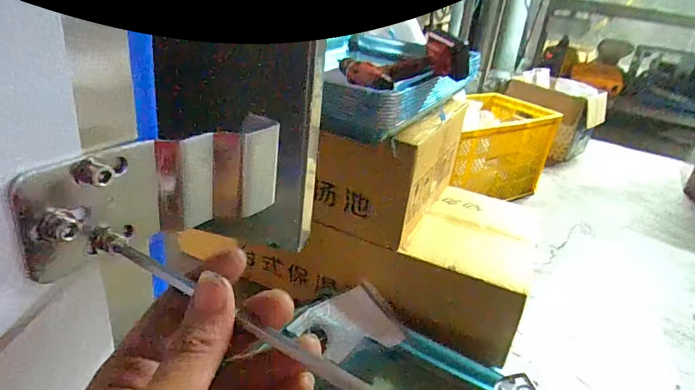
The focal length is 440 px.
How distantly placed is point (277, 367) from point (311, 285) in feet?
2.581

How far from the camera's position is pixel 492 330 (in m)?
0.868

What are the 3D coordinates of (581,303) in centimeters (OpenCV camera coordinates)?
(62.3, 28.9, 117.6)

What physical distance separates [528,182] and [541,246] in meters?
0.378

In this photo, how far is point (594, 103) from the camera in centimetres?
208.8

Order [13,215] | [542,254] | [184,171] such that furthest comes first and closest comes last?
1. [542,254]
2. [184,171]
3. [13,215]

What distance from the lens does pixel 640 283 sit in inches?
52.06

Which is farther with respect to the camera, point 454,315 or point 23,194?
point 454,315

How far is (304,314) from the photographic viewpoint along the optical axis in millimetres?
865

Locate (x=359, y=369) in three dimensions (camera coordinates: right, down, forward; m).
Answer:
(0.023, 0.340, 0.858)

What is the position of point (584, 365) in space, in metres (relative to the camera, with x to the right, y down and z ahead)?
(0.525, 0.377, 0.978)

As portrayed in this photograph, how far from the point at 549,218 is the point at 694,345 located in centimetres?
61.2

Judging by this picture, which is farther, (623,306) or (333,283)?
(623,306)

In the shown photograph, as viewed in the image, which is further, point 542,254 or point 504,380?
point 542,254

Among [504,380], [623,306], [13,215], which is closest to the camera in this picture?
[13,215]

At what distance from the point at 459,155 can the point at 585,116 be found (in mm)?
1007

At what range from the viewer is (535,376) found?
1024 millimetres

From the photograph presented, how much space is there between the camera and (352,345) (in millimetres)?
866

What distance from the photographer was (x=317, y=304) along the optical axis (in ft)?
2.855

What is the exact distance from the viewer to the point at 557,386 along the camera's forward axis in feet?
3.262

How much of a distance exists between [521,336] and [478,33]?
1979mm

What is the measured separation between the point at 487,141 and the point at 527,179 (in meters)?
0.390

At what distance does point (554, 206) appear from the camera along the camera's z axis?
1.687 m
